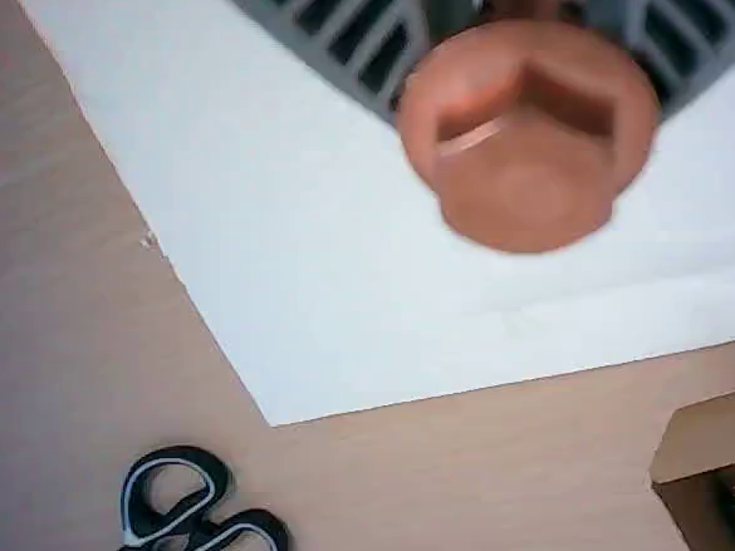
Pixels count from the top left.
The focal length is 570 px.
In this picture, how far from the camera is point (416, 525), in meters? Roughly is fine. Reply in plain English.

The range from the camera to point (416, 525) is 0.32 m.

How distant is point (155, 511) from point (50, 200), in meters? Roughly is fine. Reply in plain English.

Point (155, 511) lies at a distance from point (50, 200) of about 0.19 m.

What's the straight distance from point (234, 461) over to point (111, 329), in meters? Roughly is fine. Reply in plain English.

The direct distance between point (234, 461) and point (111, 329) works out to 0.10 m.

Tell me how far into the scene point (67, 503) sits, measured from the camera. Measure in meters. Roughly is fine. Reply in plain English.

The image puts point (67, 503) at a depth of 0.30 m.

